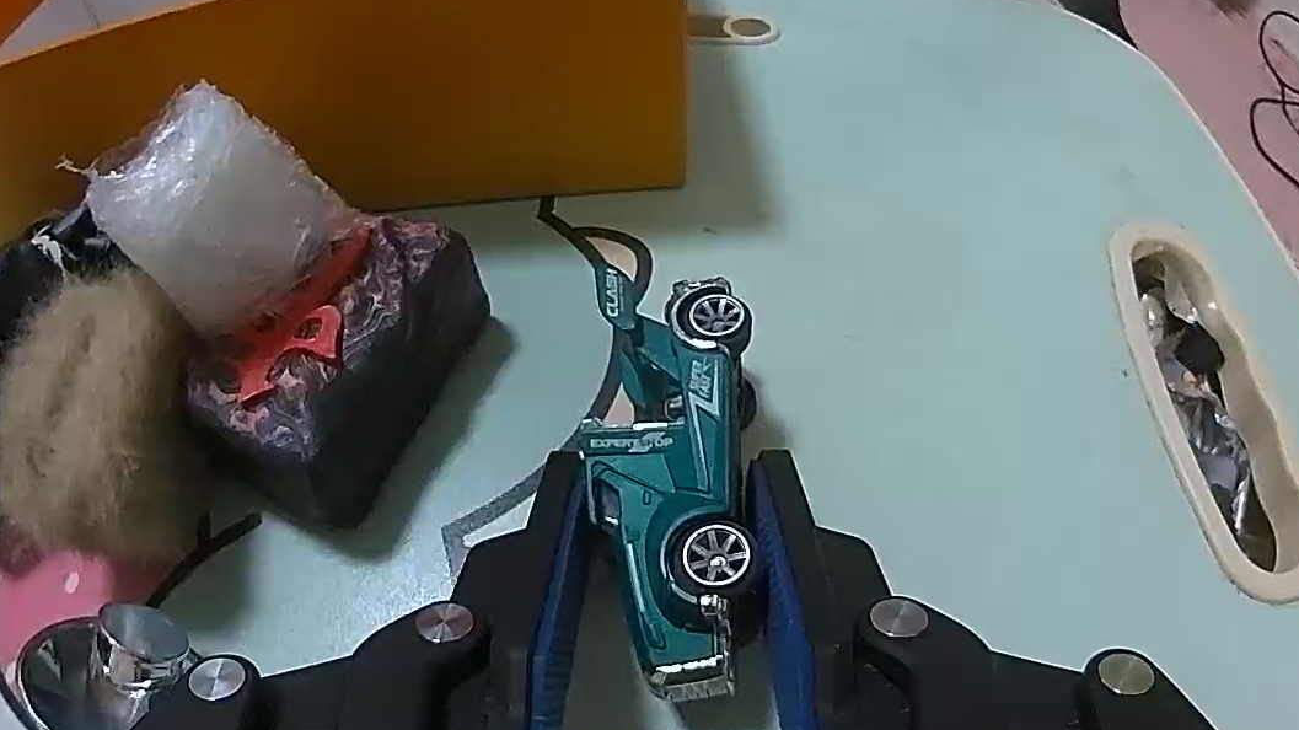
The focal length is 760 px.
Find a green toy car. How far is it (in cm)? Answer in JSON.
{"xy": [664, 476], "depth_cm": 10.5}
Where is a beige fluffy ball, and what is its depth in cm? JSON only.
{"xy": [90, 449], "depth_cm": 9.1}
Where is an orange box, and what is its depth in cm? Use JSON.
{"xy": [459, 10], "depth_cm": 13.9}
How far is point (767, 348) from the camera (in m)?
0.15
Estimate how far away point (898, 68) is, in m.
0.22
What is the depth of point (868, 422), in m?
0.14
